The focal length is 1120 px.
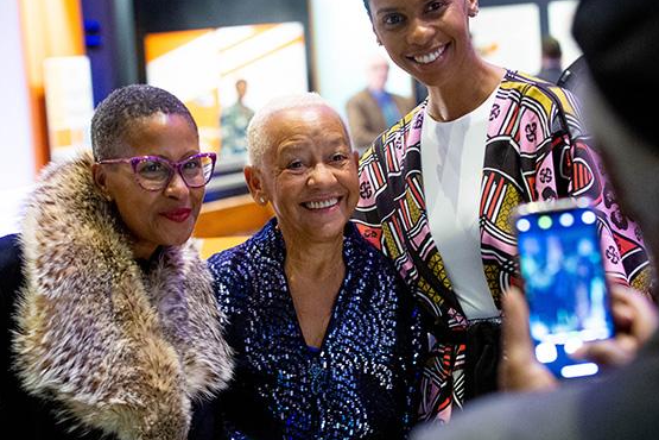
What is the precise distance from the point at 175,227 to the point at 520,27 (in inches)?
272

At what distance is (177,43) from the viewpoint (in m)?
9.87

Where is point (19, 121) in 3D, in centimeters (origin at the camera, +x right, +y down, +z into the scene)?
(-219, -69, 792)

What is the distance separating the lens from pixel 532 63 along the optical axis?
866 cm

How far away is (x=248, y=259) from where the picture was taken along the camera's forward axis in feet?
7.85

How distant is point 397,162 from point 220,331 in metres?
0.54

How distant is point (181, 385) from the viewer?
2176 mm

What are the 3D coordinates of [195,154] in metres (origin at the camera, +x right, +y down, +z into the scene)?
(-0.27, -0.13, 2.26)

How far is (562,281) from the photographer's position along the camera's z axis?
1288 millimetres

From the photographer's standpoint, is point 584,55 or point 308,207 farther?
point 308,207

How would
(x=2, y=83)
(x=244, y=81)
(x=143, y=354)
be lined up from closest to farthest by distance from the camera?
(x=143, y=354)
(x=2, y=83)
(x=244, y=81)

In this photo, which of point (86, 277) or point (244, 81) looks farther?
point (244, 81)

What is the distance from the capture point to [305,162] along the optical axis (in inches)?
90.1

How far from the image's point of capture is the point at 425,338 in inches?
92.4

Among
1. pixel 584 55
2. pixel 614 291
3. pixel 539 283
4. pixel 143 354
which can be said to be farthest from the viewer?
pixel 143 354

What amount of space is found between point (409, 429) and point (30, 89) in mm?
6281

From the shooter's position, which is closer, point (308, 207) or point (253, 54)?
point (308, 207)

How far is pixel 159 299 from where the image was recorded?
2.27m

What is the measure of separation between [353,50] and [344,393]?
7.26 meters

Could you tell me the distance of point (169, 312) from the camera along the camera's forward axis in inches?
89.1

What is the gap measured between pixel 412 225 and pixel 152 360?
627 mm

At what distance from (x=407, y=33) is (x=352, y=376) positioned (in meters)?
0.72

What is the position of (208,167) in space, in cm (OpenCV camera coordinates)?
(-25, -11, 233)
